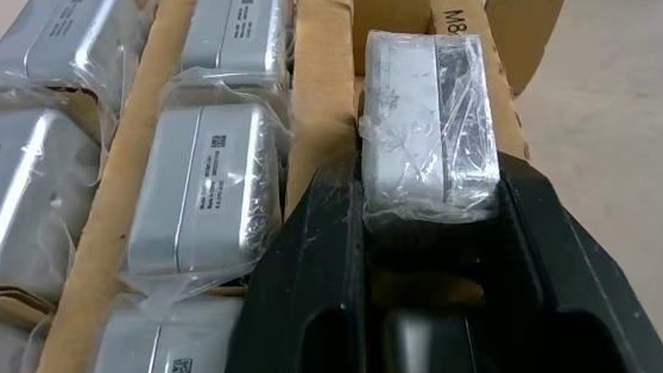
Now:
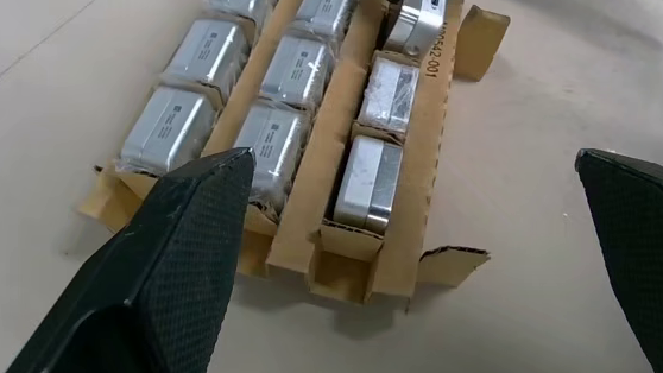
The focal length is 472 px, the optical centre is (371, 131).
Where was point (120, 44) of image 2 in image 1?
out of view
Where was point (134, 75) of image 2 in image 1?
out of view
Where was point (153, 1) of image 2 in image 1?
out of view
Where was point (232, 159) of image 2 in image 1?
on the gripper
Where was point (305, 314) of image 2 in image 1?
out of view
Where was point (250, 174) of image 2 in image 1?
on the gripper
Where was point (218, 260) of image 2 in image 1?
on the gripper
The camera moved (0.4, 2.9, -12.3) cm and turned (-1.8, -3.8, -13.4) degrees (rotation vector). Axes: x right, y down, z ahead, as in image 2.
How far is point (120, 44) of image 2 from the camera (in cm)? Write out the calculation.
Same point in image 1: out of view, so can't triangulate
Estimated depth ≈ 26.8 cm
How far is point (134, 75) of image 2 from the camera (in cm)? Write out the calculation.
Same point in image 1: out of view, so can't triangulate
Estimated depth ≈ 25.8 cm
